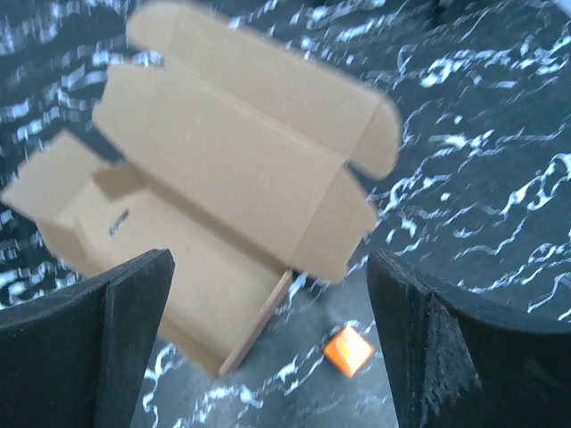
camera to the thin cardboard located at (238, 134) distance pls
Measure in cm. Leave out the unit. 27
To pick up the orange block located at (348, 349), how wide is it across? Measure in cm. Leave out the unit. 3
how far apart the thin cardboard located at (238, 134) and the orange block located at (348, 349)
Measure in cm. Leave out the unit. 19
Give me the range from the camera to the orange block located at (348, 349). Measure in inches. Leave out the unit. 11
